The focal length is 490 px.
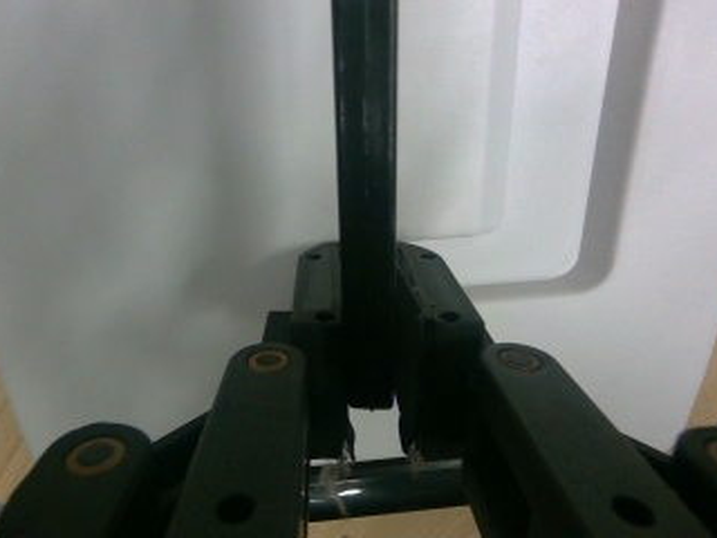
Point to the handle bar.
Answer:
[366,169]

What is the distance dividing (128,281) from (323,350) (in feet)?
0.240

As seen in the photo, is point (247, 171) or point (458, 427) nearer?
point (458, 427)

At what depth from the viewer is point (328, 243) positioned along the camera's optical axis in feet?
0.406

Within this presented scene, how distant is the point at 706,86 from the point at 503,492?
3.66 inches

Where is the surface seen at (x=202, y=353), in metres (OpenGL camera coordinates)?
(-0.045, -0.024, -0.136)

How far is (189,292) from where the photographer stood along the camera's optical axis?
0.129m

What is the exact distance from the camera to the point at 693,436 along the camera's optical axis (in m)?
0.064

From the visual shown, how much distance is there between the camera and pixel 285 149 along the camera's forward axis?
119mm

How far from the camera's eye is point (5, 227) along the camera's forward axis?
115 mm

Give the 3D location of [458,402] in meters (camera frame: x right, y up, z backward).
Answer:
(0.016, -0.021, -0.078)

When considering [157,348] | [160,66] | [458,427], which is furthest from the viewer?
[157,348]

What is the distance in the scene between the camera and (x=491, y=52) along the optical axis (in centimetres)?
10.7

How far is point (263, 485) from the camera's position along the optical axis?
2.01 inches

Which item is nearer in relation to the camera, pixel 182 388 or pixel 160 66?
pixel 160 66

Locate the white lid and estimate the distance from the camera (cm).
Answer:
(124,202), 11.8 cm

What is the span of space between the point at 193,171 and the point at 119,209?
0.021 meters

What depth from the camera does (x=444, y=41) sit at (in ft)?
0.348

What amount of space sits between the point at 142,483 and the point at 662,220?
4.57 inches
